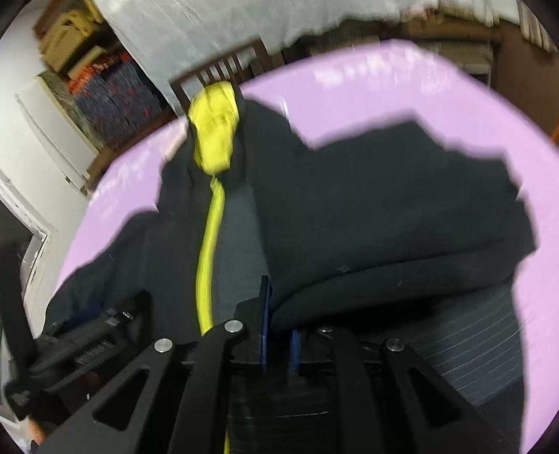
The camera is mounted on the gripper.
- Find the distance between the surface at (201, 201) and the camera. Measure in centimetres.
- About 20.1 centimetres from the camera.
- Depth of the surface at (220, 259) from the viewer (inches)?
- Somewhere near 6.3 inches.
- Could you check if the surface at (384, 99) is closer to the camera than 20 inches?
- yes
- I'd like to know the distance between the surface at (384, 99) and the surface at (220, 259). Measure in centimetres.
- roughly 25.7 centimetres
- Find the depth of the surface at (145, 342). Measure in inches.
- 5.2 inches.
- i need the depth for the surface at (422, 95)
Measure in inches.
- I'd estimate 8.1 inches.
